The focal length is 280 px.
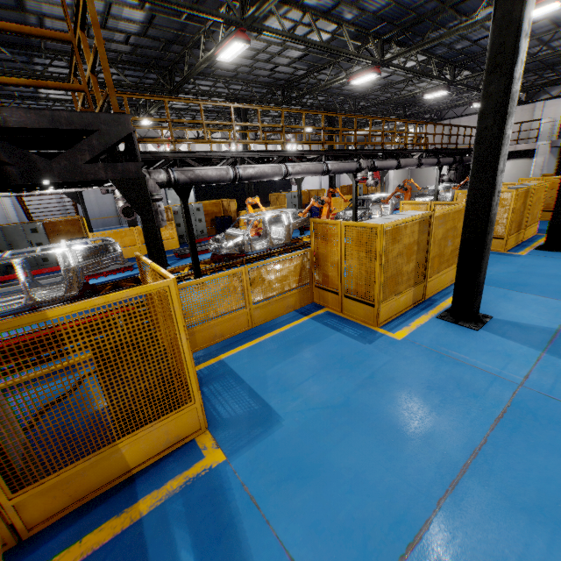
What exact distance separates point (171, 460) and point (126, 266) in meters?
10.2

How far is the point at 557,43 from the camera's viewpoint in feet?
51.8

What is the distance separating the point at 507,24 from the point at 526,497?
21.2ft

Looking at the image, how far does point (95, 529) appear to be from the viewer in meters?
2.87

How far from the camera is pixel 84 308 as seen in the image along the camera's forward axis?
270cm

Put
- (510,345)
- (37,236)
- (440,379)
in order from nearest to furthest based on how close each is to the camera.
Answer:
(440,379) → (510,345) → (37,236)

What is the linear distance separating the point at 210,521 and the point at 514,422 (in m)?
3.89

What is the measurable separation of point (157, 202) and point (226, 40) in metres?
7.35

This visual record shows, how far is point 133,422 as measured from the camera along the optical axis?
10.8 ft

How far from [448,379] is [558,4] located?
12.6 m

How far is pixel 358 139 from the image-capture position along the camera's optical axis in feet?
133

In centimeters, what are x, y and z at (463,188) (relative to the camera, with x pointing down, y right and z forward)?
(-843, 1666, 2556)

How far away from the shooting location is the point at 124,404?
3512 mm

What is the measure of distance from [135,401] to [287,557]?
7.85 feet

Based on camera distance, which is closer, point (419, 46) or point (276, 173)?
point (276, 173)

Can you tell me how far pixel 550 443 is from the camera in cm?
335

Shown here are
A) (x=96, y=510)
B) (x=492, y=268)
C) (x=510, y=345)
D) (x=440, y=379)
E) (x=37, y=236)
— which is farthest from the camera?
(x=37, y=236)

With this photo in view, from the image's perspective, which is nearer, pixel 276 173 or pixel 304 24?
pixel 276 173

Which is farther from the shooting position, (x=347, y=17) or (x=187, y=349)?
(x=347, y=17)

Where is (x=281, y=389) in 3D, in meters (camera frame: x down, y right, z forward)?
(1.78, 0.02, 4.56)

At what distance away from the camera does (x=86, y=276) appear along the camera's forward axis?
11125mm

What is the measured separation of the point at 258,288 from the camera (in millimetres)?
6438

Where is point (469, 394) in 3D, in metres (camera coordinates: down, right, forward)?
(1.69, 2.81, 4.17)
